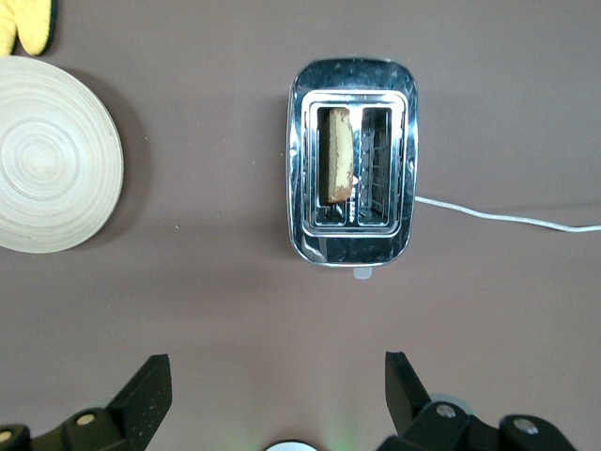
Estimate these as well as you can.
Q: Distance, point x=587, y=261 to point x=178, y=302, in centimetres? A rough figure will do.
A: 73 centimetres
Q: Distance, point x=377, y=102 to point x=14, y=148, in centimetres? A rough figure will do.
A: 58 centimetres
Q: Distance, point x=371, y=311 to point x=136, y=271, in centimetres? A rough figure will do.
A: 42 centimetres
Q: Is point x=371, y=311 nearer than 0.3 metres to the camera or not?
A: nope
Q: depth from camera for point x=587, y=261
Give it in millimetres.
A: 633 millimetres
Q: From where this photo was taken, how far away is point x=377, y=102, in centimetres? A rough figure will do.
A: 42 centimetres
